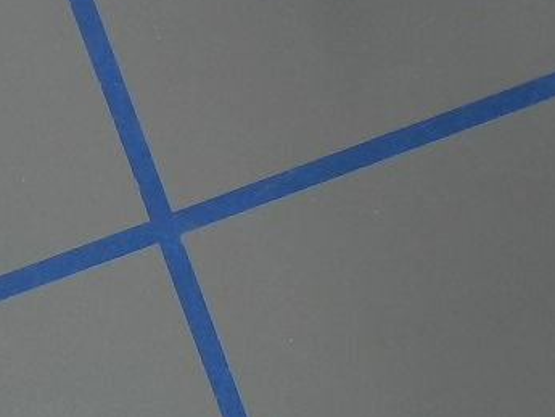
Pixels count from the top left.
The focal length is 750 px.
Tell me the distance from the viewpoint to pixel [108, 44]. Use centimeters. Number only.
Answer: 31.5
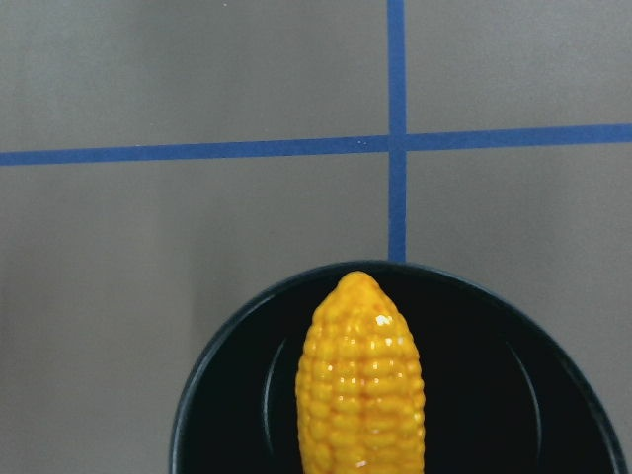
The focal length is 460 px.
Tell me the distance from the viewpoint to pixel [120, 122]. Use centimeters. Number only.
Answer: 31.3
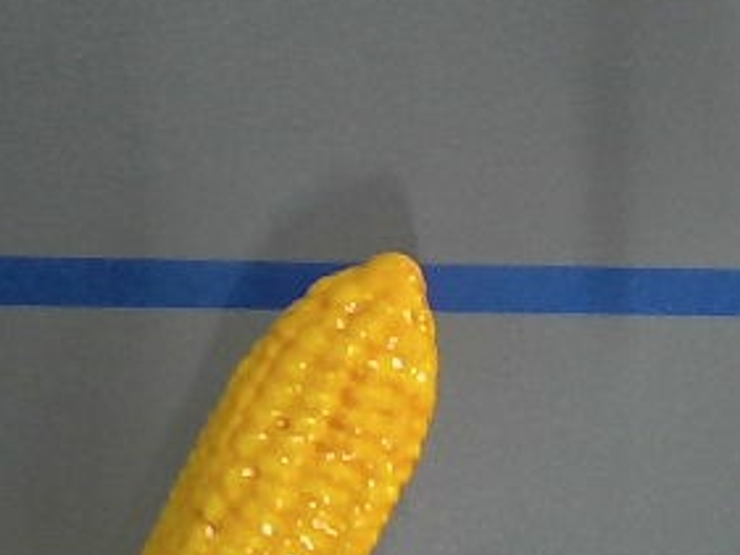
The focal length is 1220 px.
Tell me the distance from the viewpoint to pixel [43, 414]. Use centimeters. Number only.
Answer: 24.7
